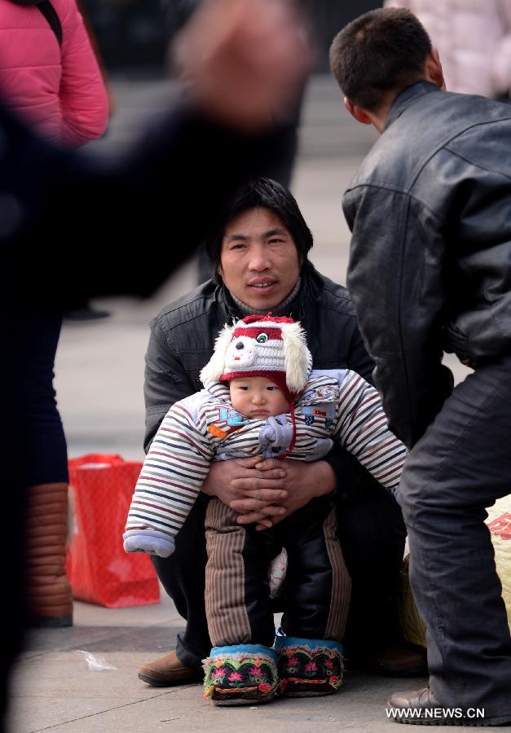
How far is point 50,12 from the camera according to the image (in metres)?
6.50

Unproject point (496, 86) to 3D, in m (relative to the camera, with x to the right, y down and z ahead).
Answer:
(0.84, -0.97, 9.99)

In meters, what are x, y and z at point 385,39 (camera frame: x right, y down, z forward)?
(0.29, -0.73, 6.46)

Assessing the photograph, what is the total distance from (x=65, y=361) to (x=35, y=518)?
7916 millimetres

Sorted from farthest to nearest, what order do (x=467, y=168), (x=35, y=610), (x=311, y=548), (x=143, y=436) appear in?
1. (x=143, y=436)
2. (x=311, y=548)
3. (x=467, y=168)
4. (x=35, y=610)

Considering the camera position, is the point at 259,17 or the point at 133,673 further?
the point at 133,673

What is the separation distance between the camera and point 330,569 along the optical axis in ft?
22.7

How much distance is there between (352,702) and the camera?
6.80 metres

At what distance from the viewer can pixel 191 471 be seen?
692cm

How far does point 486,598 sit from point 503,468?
0.93ft

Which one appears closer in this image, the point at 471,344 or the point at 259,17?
the point at 259,17

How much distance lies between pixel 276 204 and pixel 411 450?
1118 millimetres

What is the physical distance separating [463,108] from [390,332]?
1.65ft

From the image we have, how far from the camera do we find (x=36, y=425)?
8.34 meters

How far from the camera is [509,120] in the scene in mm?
6059

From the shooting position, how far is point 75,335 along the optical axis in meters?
17.7

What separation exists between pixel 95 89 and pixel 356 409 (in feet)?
3.99

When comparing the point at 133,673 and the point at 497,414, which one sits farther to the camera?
the point at 133,673

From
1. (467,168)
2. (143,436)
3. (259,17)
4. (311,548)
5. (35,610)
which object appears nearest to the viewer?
(259,17)

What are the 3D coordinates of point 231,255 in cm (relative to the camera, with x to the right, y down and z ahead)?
(-6, -29, 741)

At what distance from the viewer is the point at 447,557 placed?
6184 mm

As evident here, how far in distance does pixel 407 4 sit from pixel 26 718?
13.9ft

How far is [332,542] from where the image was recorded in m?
7.01
